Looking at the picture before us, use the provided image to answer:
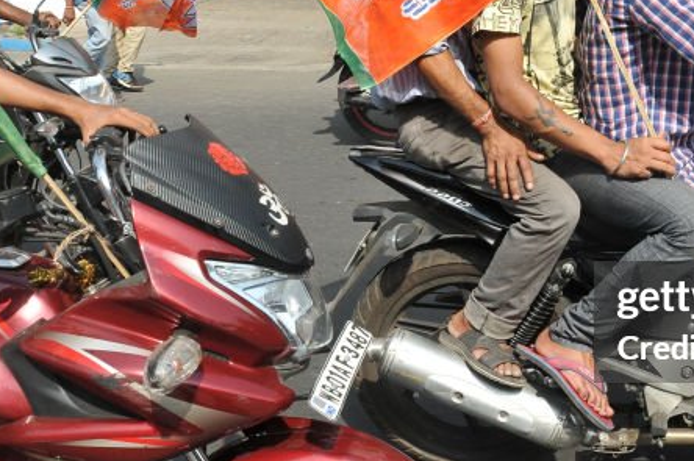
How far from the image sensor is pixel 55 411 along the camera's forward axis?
2238 mm

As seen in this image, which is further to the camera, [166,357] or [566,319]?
[566,319]

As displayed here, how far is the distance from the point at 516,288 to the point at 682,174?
1.78 feet

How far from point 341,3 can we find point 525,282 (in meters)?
0.89

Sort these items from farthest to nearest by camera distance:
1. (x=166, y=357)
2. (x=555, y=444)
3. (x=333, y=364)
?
(x=555, y=444) > (x=333, y=364) > (x=166, y=357)

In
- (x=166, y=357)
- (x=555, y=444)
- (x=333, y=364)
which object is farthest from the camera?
(x=555, y=444)

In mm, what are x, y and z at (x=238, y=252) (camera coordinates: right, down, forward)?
(-199, 39, 2153)

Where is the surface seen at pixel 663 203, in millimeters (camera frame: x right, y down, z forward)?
(812, -67, 2889)

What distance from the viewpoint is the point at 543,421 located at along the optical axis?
3026mm

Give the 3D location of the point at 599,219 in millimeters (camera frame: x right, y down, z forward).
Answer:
(682, -29, 3054)

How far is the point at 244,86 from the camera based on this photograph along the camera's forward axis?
9.53 metres

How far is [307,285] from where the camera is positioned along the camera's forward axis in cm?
227

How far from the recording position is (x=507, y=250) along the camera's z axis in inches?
119

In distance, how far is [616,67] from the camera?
3.00 metres

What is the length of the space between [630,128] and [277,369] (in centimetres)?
129

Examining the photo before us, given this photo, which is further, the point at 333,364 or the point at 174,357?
the point at 333,364

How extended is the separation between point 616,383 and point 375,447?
103 centimetres

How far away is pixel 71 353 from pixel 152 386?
8.4 inches

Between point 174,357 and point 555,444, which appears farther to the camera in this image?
point 555,444

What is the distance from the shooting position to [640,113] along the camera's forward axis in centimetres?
298

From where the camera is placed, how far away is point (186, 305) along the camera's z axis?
83.5 inches

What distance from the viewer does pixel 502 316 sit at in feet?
10.1

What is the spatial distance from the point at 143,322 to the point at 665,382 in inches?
60.9
